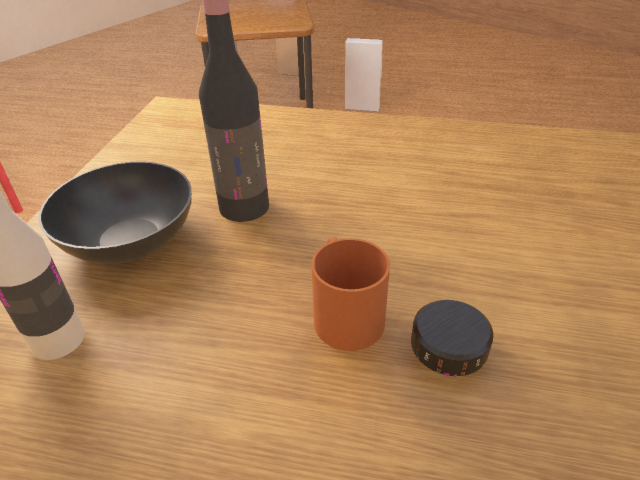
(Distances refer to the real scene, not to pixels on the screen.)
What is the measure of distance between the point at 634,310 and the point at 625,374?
0.103 metres

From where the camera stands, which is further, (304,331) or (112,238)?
(112,238)

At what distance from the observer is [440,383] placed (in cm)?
55.5

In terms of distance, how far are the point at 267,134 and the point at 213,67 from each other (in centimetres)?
33.1

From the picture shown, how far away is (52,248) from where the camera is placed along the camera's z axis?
737mm

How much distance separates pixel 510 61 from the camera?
283.9cm

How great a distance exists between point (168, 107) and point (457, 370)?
0.794 meters

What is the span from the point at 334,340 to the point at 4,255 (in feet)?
1.111

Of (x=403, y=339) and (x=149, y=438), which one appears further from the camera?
(x=403, y=339)

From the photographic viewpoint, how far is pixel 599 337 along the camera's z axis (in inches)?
23.51

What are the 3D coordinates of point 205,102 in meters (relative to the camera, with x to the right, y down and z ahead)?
(-0.144, -0.172, 0.664)

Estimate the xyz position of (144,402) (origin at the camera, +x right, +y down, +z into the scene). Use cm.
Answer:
(-18.1, 16.7, 54.5)

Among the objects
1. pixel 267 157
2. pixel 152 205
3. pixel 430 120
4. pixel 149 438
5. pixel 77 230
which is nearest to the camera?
pixel 149 438

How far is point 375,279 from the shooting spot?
0.610m

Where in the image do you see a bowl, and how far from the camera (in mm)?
[117,211], 783 mm

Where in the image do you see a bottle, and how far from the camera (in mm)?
[232, 122], 672 mm

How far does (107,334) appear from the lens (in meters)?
0.616

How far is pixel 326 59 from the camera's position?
2.915 meters

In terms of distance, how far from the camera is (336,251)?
59.8cm
